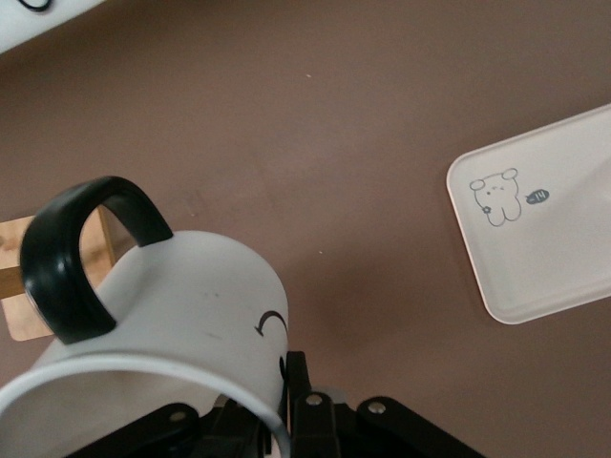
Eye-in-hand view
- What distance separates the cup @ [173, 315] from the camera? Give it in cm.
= 11.5
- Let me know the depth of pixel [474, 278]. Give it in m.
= 0.461
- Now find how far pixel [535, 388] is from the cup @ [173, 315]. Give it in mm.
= 510
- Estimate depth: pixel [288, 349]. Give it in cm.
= 48.4
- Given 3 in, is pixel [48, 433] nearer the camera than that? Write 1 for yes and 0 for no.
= 0
